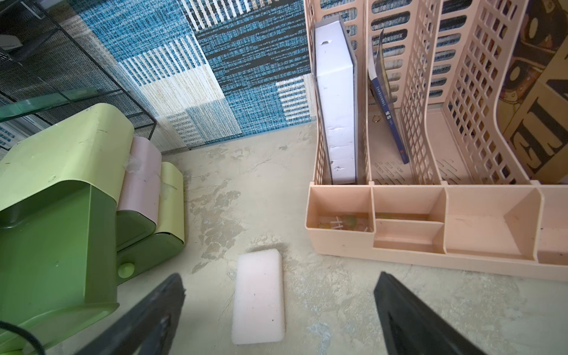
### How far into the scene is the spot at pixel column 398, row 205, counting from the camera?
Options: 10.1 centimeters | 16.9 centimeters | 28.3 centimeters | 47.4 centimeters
28.3 centimeters

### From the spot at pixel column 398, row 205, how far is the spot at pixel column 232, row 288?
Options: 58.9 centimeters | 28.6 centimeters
28.6 centimeters

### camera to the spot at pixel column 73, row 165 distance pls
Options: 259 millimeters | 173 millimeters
259 millimeters

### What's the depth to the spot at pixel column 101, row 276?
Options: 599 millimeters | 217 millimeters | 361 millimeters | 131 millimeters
217 millimeters

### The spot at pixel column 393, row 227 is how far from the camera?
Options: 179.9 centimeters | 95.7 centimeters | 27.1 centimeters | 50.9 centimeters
27.1 centimeters

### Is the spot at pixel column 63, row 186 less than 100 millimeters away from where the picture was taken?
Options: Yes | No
No

